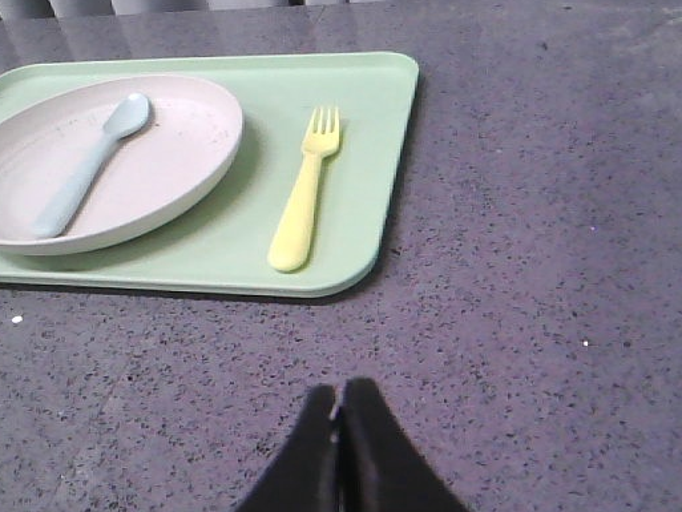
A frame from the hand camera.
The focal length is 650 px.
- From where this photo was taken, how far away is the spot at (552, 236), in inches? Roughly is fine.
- ~14 inches
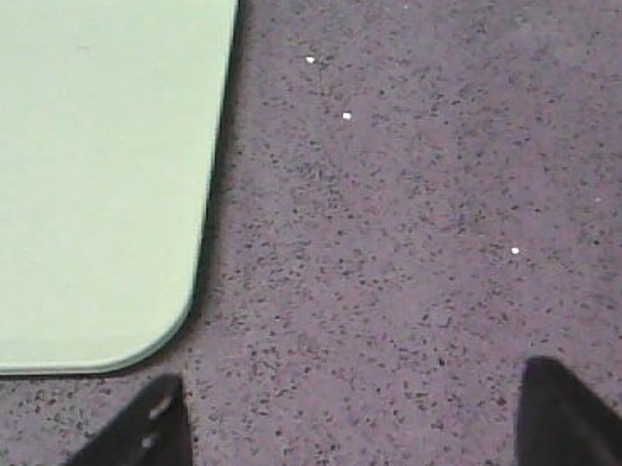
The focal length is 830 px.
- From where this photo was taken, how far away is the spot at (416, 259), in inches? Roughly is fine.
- ~14 inches
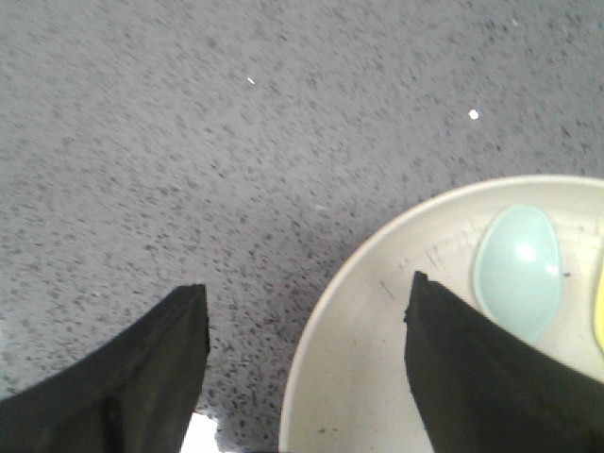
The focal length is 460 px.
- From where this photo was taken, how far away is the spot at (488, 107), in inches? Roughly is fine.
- ~9 inches
